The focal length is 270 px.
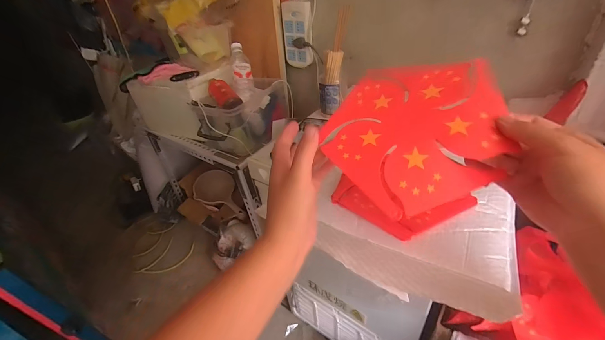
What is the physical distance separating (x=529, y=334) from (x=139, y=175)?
5.376ft

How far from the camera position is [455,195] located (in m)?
0.24

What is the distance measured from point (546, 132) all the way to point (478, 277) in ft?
0.54

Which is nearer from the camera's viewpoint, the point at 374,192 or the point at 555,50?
the point at 374,192

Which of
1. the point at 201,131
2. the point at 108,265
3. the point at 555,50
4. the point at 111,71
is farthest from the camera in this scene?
the point at 111,71

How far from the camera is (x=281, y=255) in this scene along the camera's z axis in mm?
249

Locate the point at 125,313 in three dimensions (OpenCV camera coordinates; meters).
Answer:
(-0.683, 0.554, 1.040)

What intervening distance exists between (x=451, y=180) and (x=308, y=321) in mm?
744

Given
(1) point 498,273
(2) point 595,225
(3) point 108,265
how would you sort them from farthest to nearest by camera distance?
(3) point 108,265, (1) point 498,273, (2) point 595,225

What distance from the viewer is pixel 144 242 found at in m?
1.22

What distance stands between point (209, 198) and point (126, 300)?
50.2 centimetres

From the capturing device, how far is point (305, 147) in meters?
0.26

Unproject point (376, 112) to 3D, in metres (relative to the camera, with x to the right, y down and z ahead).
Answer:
(0.082, -0.064, 0.298)

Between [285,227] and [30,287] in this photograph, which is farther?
[30,287]

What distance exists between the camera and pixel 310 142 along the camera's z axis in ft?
0.84

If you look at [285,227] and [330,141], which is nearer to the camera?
[285,227]

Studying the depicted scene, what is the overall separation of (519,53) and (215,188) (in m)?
1.08

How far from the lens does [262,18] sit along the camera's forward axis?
88.7 cm

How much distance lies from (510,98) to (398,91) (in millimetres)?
482

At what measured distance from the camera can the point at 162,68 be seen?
86.6 centimetres

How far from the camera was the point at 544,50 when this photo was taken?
540mm

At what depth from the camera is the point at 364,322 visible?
2.017 ft

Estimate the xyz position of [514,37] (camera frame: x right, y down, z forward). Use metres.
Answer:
(0.435, -0.272, 0.552)
